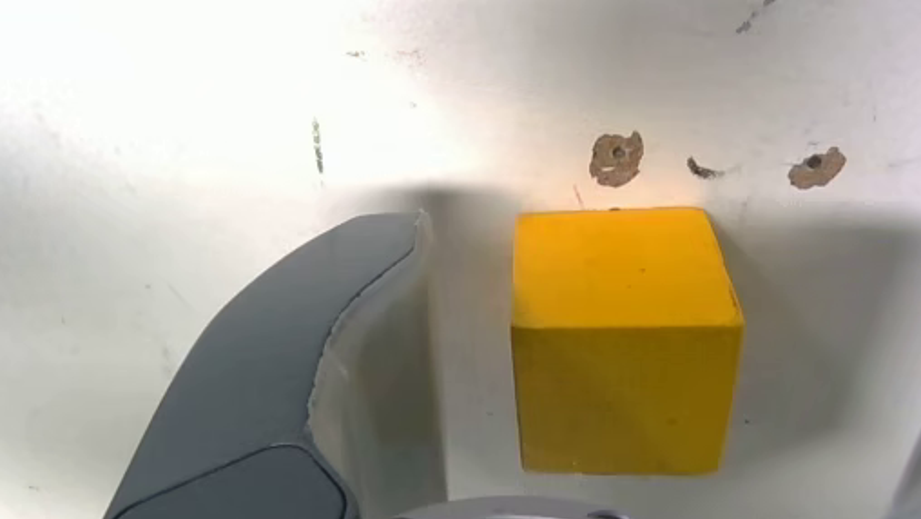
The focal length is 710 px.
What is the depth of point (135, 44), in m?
0.15
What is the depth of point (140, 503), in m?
0.07
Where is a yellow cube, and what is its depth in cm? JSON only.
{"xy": [628, 318], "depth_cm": 12.1}
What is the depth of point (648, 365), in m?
0.12
